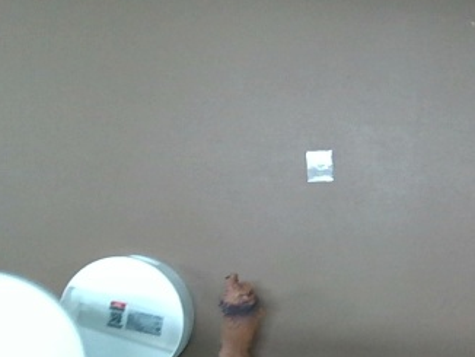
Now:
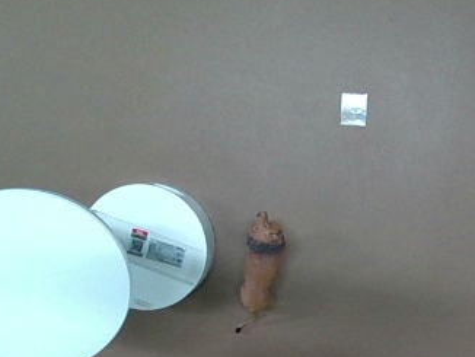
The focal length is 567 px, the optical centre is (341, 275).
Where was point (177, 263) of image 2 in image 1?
[156, 331]
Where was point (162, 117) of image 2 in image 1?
[135, 190]
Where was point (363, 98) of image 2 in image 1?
[328, 154]
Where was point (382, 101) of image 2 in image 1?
[347, 155]
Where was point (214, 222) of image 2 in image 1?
[192, 288]
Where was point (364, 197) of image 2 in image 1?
[339, 251]
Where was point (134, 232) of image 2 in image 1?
[113, 304]
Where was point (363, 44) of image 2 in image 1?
[323, 103]
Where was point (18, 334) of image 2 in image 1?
out of view
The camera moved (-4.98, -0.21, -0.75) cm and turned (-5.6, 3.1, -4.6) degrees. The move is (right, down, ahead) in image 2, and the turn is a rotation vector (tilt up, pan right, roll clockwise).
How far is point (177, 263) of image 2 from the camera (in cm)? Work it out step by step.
Same point in image 1: (156, 331)
Lens distortion: small
Without the rotation = (156, 331) rotated by (5.6, -3.1, 4.6) degrees = (120, 260)
Parallax in x = 120 − 177 = -57 px
Pixels from centre = 120 − 341 = -221 px
Depth = (focal length × move right − pixels from centre × move ahead) / parallax = (567 × (-4.98) − (-221) × (-0.75)) / (-57) = (-2823.66 − 165.75) / (-57) = -2989.41 / (-57) = 52.4 cm
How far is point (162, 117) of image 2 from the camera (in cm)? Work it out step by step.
Same point in image 1: (135, 190)
Lens distortion: small
Without the rotation = (135, 190) rotated by (5.6, -3.1, 4.6) degrees = (105, 111)
Parallax in x = 105 − 162 = -57 px
Pixels from centre = 105 − 341 = -236 px
Depth = (focal length × move right − pixels from centre × move ahead) / parallax = (567 × (-4.98) − (-236) × (-0.75)) / (-57) = (-2823.66 − 177) / (-57) = -3000.66 / (-57) = 52.6 cm
